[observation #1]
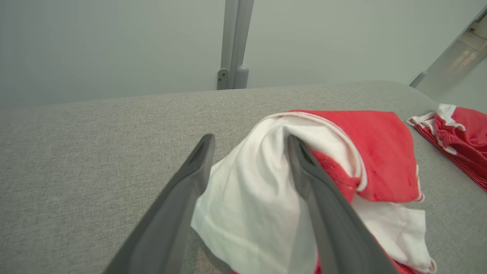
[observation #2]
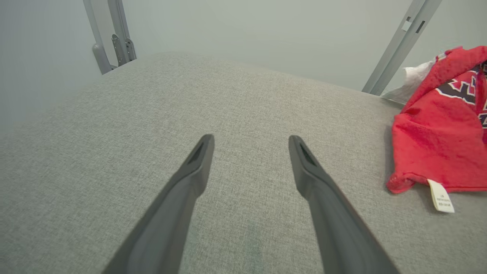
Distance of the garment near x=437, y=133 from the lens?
22.6 cm

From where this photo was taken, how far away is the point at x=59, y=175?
17.1 cm

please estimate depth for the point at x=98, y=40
66.3 cm

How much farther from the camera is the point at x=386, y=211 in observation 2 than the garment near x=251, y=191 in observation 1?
7.7 cm

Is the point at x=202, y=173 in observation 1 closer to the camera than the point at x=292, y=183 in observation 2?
yes

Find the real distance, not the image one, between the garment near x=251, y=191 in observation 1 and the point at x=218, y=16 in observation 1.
47.8 cm

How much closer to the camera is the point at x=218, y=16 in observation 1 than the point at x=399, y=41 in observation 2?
9.8 cm

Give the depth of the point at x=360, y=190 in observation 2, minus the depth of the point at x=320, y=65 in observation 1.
-49.4 cm

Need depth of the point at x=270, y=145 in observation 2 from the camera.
22.2 cm

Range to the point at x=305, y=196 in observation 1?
8.1 cm

